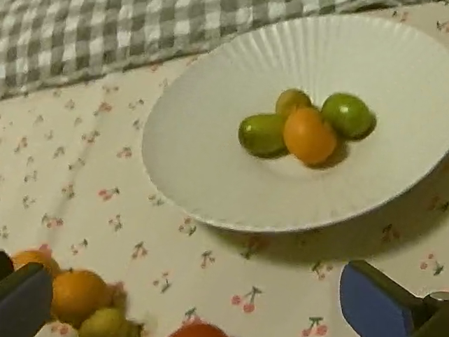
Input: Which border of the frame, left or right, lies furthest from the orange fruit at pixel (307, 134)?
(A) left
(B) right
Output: (A)
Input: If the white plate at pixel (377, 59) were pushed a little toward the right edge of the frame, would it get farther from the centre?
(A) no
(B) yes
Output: (B)
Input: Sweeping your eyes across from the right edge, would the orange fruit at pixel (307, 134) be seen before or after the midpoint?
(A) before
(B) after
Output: (A)
